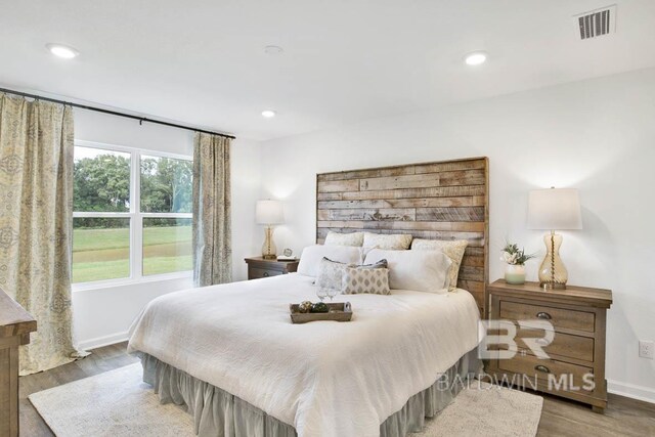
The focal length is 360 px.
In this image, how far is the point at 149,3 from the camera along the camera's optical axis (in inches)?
74.5

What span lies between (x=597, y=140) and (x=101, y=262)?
4.70 meters

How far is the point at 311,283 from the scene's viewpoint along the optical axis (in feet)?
10.7

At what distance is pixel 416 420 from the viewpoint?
7.23 ft

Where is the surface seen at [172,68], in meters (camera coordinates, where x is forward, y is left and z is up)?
(2.69, 1.15, 1.12)

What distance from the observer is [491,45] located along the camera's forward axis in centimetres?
232

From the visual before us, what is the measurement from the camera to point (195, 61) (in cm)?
259

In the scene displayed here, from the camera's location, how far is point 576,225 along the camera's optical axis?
264cm

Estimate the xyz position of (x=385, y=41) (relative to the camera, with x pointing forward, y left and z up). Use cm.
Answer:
(227, -36, 111)

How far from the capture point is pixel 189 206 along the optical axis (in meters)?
4.53

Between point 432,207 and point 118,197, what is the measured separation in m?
3.31

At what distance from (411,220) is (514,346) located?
1436 millimetres

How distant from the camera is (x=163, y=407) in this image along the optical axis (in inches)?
97.8

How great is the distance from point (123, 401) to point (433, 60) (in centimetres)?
325

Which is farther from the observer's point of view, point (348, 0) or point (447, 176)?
point (447, 176)

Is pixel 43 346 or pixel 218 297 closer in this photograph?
pixel 218 297

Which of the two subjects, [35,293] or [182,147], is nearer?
[35,293]

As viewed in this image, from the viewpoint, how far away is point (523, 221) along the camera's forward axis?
3.14 metres

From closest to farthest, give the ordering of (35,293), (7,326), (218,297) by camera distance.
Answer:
(7,326)
(218,297)
(35,293)

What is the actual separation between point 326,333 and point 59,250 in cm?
286

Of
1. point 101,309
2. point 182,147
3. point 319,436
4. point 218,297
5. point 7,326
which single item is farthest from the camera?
point 182,147

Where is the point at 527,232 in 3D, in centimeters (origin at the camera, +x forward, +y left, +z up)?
(312, -172, -12)

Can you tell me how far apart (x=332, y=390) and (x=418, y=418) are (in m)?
0.93
